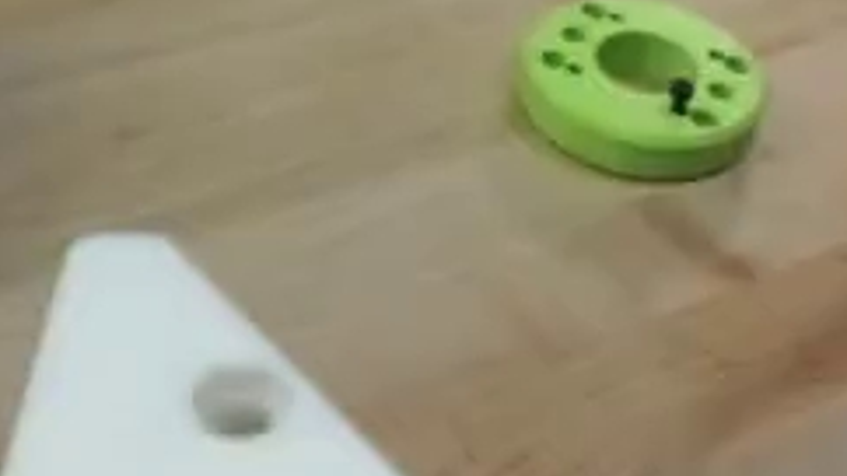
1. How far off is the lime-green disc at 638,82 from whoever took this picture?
48.7 centimeters
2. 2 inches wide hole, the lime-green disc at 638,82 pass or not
no
